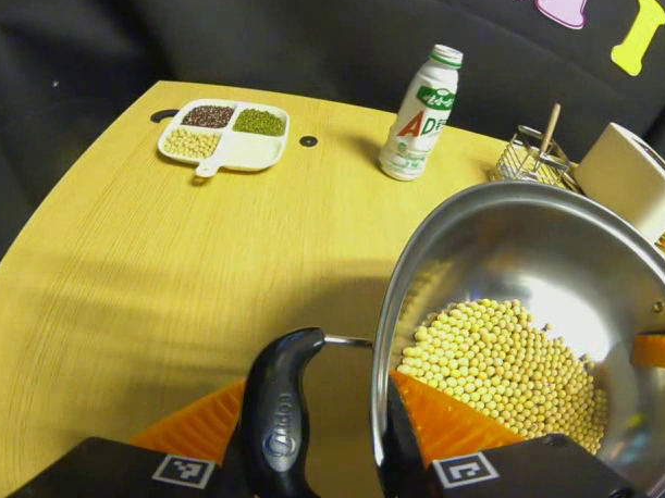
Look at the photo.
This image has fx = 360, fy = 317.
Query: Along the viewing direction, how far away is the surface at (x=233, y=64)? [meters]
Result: about 0.530 meters
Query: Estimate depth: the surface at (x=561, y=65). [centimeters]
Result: about 57.2 centimeters
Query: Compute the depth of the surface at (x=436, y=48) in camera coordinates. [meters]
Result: about 0.322 meters
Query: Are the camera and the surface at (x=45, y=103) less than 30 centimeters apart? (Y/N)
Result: N
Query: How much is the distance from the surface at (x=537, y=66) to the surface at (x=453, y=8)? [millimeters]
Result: about 256 millimeters
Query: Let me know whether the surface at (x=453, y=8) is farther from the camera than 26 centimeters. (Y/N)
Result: Y
